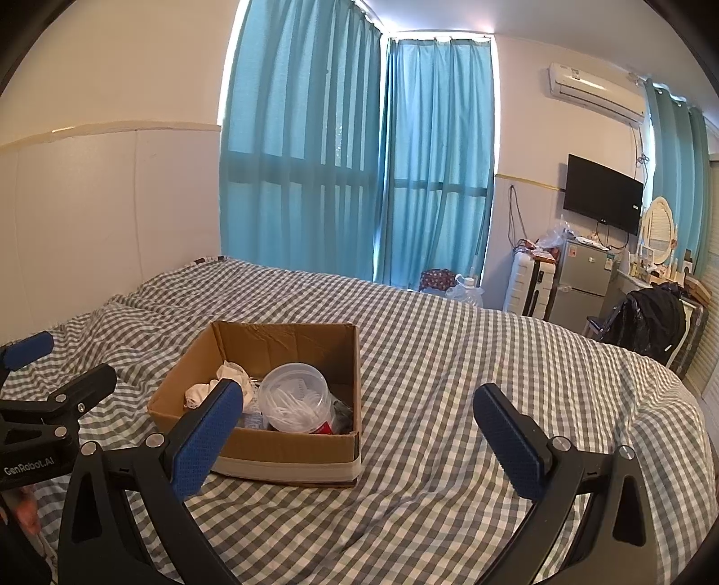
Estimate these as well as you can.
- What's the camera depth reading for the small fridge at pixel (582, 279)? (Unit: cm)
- ~135.4 cm
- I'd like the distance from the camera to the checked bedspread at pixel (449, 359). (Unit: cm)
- ~45.2 cm
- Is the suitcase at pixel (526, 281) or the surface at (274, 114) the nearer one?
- The surface at (274, 114)
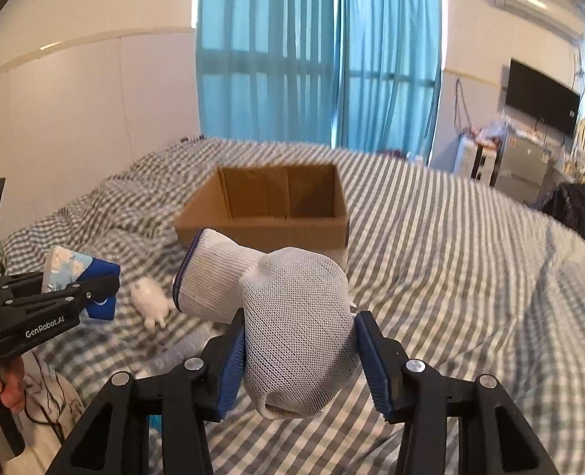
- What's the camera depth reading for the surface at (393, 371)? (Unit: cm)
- ~6.7 cm
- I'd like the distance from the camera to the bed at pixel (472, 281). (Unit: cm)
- ~30.8 cm
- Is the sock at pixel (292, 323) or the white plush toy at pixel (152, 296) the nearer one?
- The sock
